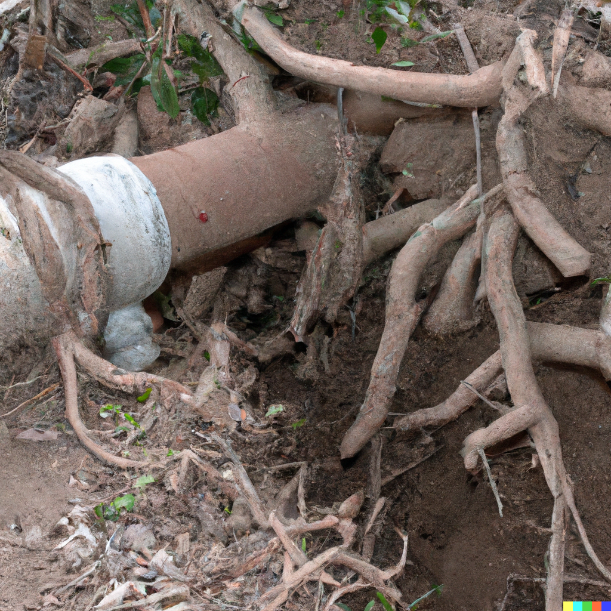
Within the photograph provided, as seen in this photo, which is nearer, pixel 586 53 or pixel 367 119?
pixel 586 53

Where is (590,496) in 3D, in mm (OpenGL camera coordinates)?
(1002, -671, -1889)

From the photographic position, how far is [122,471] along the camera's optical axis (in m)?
1.96

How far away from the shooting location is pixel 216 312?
113 inches

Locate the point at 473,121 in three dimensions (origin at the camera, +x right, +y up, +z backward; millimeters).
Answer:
(758, 830, -2422)

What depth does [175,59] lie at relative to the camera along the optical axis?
3.16m

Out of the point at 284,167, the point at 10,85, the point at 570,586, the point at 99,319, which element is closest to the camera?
the point at 570,586

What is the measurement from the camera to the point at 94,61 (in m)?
3.35

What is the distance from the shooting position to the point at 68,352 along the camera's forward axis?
2.08 meters

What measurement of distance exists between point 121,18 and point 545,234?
9.46ft

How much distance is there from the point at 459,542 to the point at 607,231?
133 centimetres

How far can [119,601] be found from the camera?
4.90 ft

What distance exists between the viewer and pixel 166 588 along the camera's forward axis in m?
1.55

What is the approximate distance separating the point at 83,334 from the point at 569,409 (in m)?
1.89

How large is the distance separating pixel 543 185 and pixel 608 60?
1.74ft

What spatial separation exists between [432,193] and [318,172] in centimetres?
57

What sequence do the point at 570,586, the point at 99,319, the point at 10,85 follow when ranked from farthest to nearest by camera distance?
the point at 10,85, the point at 99,319, the point at 570,586

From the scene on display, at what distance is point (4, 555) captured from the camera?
64.1 inches

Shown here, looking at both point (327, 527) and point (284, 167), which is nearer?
point (327, 527)

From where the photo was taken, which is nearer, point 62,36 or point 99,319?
point 99,319

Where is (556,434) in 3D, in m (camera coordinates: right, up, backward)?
(0.88, -0.45, -1.89)

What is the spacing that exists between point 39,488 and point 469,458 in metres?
1.53

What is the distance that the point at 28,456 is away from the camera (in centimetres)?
197
